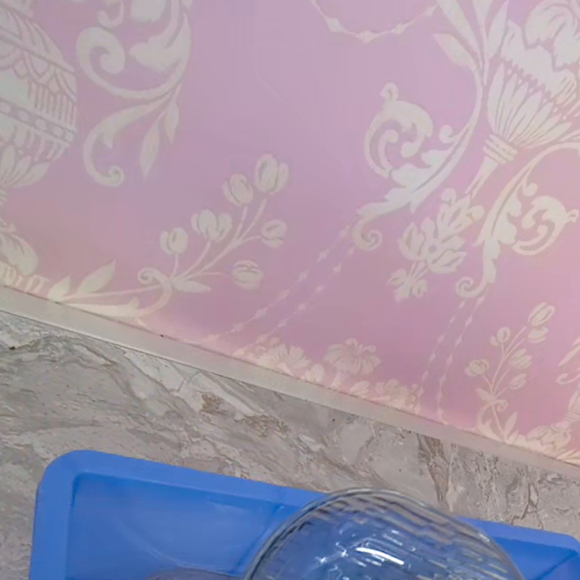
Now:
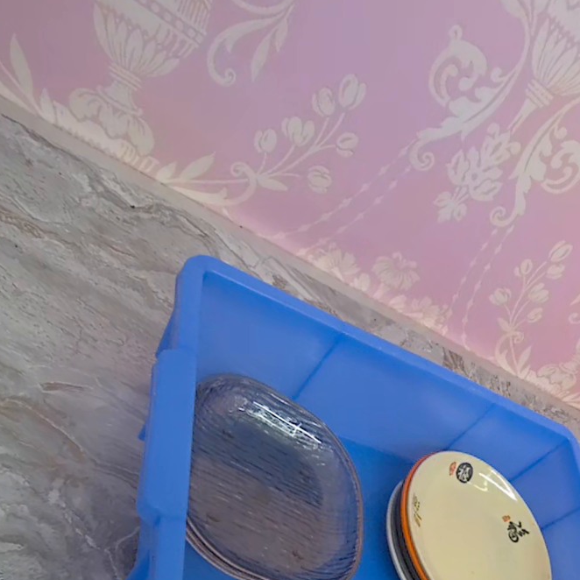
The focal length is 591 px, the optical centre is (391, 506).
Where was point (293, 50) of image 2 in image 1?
[189, 136]
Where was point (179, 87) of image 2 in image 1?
[54, 194]
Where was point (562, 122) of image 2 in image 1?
[530, 177]
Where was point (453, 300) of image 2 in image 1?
[423, 379]
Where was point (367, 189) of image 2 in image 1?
[306, 278]
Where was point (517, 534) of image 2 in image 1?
out of view
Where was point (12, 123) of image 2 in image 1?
out of view
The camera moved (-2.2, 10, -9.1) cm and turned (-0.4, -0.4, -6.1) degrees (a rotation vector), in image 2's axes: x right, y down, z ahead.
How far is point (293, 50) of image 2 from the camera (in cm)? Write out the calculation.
In image 1: (189, 136)
Lens distortion: small, but non-square pixels can throw off triangulation
Estimated depth ≈ 45.0 cm
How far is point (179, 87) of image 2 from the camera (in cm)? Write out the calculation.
In image 1: (54, 194)
Lens distortion: small, but non-square pixels can throw off triangulation
Estimated depth ≈ 46.5 cm
